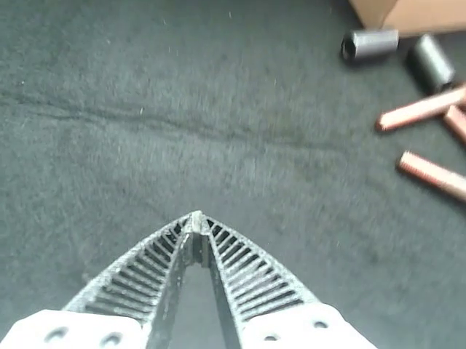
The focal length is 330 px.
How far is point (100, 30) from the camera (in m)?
0.20
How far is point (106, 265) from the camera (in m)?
0.15
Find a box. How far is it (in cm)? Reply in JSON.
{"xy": [415, 17], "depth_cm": 22.3}
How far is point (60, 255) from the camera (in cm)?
15.1
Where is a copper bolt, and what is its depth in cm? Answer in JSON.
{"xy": [429, 172], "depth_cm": 18.7}
